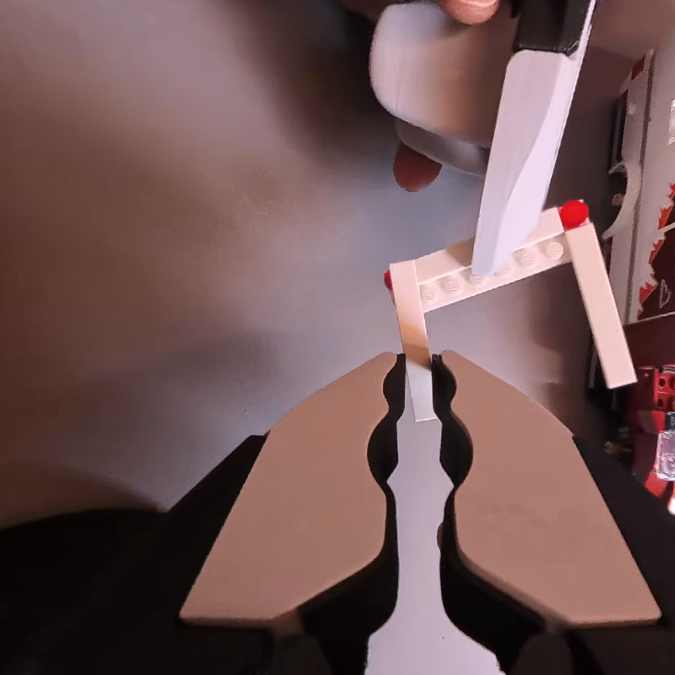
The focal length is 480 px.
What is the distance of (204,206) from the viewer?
0.19 metres

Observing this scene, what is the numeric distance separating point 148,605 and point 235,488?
0.02m

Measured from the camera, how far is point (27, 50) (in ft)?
0.65

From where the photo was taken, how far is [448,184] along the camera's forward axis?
19.9 cm

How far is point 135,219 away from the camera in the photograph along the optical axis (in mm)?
193

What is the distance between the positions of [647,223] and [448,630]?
0.18 m

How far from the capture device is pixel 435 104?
0.448ft

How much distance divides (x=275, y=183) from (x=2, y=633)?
0.17 meters

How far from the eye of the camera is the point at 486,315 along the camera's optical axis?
19.2 cm

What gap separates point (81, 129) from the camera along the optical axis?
0.20 m

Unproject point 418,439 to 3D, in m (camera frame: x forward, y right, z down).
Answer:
(0.185, 0.035, 0.041)

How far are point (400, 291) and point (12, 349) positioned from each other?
0.442 ft

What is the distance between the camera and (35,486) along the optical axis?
0.18m

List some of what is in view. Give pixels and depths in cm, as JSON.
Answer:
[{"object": "studded crossbar", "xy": [443, 287], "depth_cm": 14.7}]

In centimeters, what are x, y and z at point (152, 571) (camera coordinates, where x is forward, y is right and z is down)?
(7.2, -2.5, 3.4)
